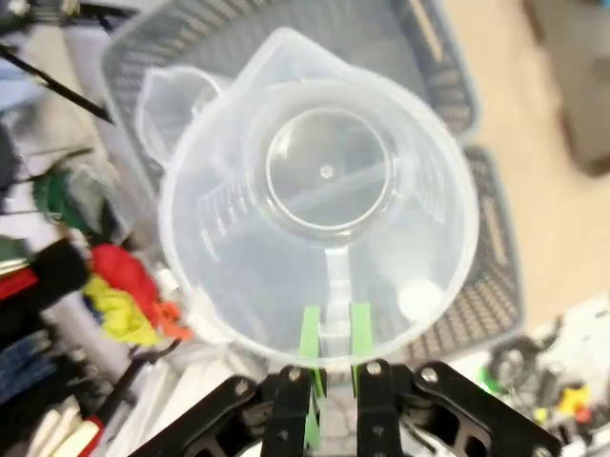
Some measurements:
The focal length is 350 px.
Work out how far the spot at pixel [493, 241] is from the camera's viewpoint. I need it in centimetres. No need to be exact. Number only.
34
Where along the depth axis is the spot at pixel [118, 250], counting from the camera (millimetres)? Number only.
1361
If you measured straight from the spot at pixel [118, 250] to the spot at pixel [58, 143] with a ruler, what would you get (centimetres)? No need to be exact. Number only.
68
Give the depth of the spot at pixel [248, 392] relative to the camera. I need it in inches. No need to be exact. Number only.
4
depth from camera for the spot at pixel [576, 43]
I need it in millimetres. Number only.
298
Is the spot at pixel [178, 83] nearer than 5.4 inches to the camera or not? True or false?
false
